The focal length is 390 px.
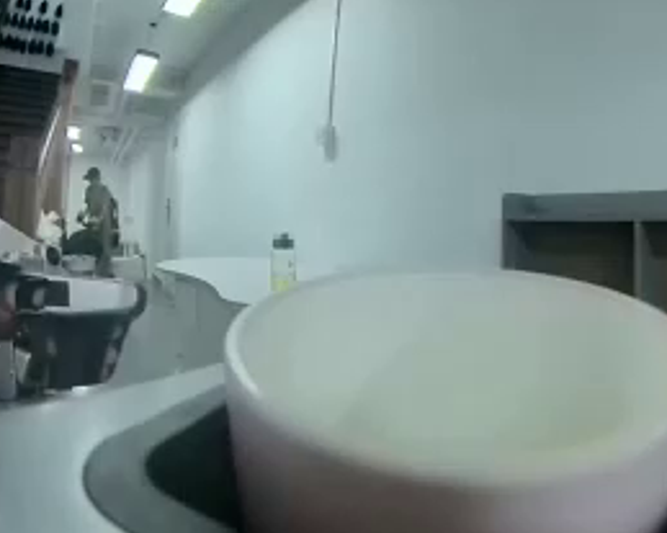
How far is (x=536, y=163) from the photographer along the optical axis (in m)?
0.891

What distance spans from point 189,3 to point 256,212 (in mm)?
1374

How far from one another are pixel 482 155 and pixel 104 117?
5550 millimetres

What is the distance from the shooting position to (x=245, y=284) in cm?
144.0

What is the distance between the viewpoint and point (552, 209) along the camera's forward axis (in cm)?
84.3

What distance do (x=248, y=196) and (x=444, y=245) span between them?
165.9 cm

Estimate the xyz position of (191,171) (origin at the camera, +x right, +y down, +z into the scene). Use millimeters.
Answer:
(-1411, -877, 3839)

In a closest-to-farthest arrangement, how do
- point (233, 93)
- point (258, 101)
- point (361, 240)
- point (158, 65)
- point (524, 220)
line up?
1. point (524, 220)
2. point (361, 240)
3. point (258, 101)
4. point (233, 93)
5. point (158, 65)

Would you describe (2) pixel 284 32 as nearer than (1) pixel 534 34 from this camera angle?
No

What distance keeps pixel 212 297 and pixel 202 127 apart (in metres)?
2.708

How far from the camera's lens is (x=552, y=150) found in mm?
847

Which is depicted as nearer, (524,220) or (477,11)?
(524,220)

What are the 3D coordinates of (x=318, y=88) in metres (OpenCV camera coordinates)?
(-0.108, -0.853, 1.807)

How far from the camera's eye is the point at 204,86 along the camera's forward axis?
360.8cm

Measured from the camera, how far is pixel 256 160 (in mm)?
2453

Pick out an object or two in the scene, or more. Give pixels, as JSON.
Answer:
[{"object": "cup", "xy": [467, 487]}]

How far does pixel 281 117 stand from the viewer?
214.1 cm

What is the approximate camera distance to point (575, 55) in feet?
2.461
